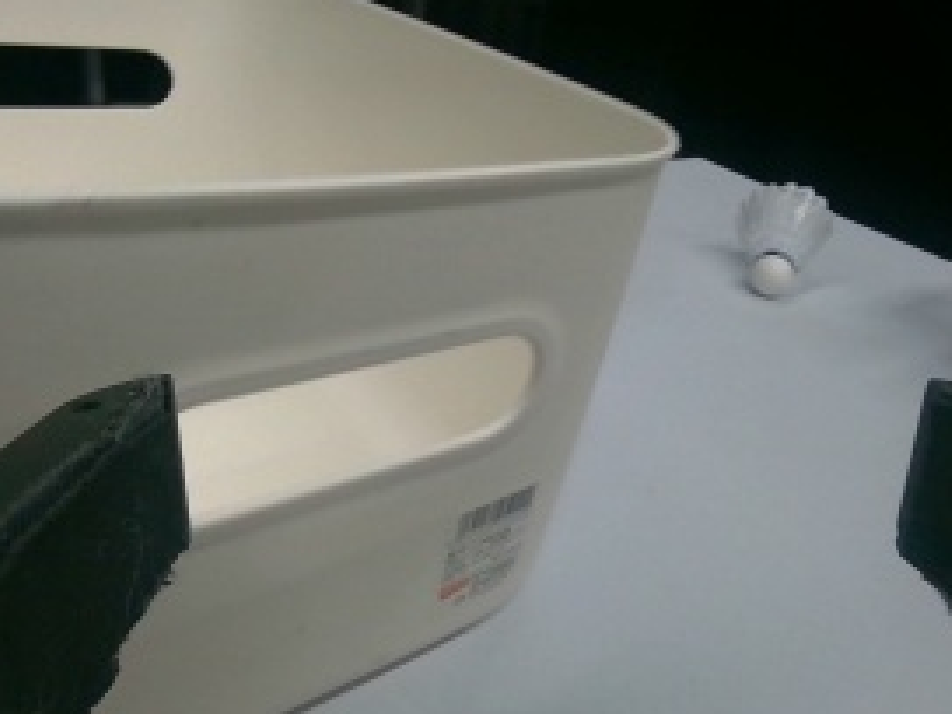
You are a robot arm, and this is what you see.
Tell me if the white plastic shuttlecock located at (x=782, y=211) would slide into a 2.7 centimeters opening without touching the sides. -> no
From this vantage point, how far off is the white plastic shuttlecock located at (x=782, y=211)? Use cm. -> about 50.4 centimeters
